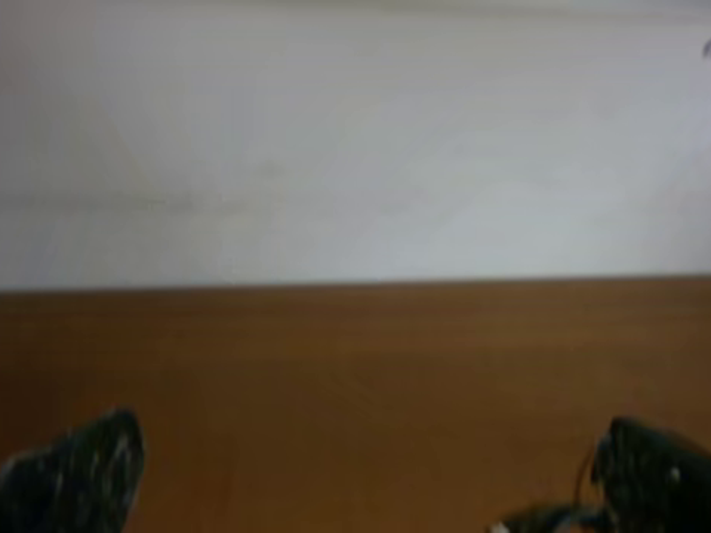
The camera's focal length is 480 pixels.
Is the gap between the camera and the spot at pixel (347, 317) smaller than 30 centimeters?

no

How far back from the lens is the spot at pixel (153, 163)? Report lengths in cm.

59.3 centimeters

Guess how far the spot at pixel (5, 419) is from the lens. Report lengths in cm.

50.2 centimeters

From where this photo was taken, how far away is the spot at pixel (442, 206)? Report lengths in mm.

643 millimeters

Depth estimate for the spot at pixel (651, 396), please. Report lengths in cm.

53.3 centimeters

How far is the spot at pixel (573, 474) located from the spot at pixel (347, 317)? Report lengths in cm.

32.6 centimeters

